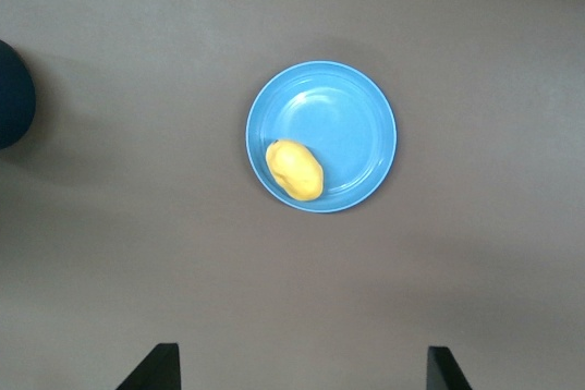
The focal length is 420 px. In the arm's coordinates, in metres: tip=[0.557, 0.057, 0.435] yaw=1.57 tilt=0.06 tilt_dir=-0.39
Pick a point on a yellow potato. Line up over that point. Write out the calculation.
Yellow potato: pixel (296, 172)
Spot straight below the gripper: (331, 191)
Offset right in the picture ≈ -0.041 m
Offset up in the picture ≈ 0.032 m
Picture right, in the arm's axes = (cos(yaw), sin(yaw)) = (cos(1.57), sin(1.57)) = (0.001, 1.000)
Picture up, in the arm's axes = (-sin(yaw), cos(yaw)) = (-1.000, 0.001)
Move = offset right × picture right + offset up × picture up = -0.041 × (0.001, 1.000) + 0.032 × (-1.000, 0.001) = (-0.032, -0.041) m
New position = tip + move = (0.557, 0.057) + (-0.032, -0.041) = (0.525, 0.016) m
Distance to move = √((-0.032)² + (-0.041)²) = 0.052 m
Lined up before the move (within 0.02 m)? 0.052 ≥ 0.02, so no
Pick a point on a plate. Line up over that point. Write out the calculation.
Plate: pixel (324, 105)
Spot straight below the gripper: (331, 191)
Offset right in the picture ≈ -0.008 m
Offset up in the picture ≈ 0.118 m
Picture right, in the arm's axes = (cos(yaw), sin(yaw)) = (cos(1.57), sin(1.57)) = (0.001, 1.000)
Picture up, in the arm's axes = (-sin(yaw), cos(yaw)) = (-1.000, 0.001)
Move = offset right × picture right + offset up × picture up = -0.008 × (0.001, 1.000) + 0.118 × (-1.000, 0.001) = (-0.118, -0.008) m
New position = tip + move = (0.557, 0.057) + (-0.118, -0.008) = (0.439, 0.049) m
Distance to move = √((-0.118)² + (-0.008)²) = 0.118 m
Lined up before the move (within 0.02 m)? 0.118 ≥ 0.02, so no
